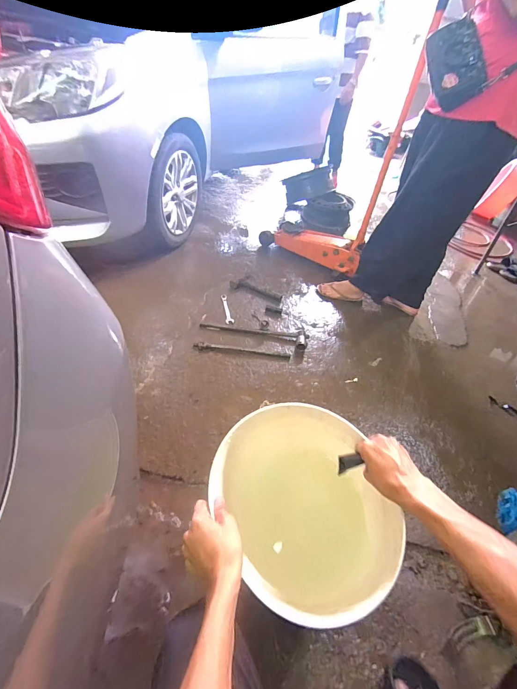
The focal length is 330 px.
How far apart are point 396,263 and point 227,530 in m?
1.249

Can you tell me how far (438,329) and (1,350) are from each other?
161.2 centimetres

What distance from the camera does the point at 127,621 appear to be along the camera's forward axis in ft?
2.221

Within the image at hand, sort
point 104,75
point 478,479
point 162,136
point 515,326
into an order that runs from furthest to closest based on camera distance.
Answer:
1. point 515,326
2. point 162,136
3. point 104,75
4. point 478,479

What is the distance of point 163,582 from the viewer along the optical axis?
72.8 cm

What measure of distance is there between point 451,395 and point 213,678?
118.6 centimetres

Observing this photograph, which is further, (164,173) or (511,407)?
(164,173)

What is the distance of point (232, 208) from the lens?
221.3cm

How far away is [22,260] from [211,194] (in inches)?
92.02

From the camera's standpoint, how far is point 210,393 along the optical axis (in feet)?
3.630

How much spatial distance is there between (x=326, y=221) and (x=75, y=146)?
4.973 feet

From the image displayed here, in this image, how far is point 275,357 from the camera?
4.082 ft

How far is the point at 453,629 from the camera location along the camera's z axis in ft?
2.314

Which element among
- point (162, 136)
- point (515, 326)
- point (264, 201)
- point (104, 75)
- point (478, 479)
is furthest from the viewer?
point (264, 201)

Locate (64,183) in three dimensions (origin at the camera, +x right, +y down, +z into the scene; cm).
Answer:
(-67.9, -57.2, 115.5)

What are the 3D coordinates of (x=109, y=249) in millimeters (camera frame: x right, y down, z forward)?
(-649, -423, 1449)

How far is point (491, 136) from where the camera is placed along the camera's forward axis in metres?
0.910

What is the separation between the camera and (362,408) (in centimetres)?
111.0

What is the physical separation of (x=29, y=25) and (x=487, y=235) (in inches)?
105.82

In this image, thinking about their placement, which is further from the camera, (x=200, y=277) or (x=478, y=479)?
(x=200, y=277)

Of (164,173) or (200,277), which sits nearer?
(164,173)

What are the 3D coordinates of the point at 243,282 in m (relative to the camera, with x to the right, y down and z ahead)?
(-0.066, -0.304, 1.555)

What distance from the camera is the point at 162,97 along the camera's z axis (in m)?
1.250
